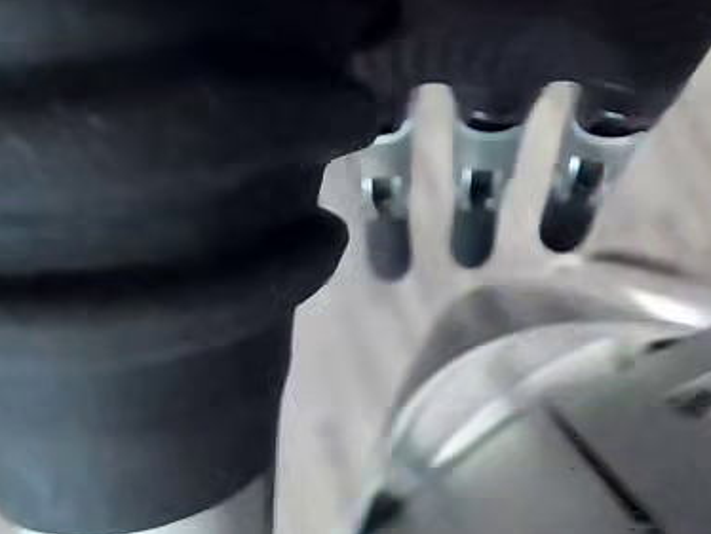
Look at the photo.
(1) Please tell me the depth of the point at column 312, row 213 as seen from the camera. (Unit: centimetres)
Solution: 6.6 centimetres
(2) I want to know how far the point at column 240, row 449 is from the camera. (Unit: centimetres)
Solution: 7.0 centimetres
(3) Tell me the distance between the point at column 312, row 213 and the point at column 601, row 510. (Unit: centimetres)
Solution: 7.7 centimetres
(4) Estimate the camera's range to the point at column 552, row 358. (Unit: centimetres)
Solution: 17.7 centimetres
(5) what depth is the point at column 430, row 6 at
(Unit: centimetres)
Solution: 7.0 centimetres
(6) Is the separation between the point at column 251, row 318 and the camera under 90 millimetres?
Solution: yes
